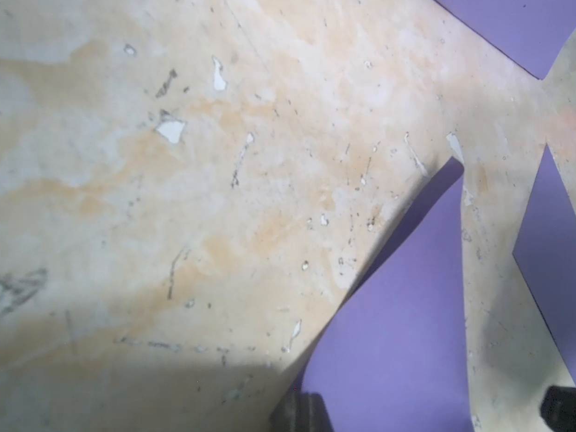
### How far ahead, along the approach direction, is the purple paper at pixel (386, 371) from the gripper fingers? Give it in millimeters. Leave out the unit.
16

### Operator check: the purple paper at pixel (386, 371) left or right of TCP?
right

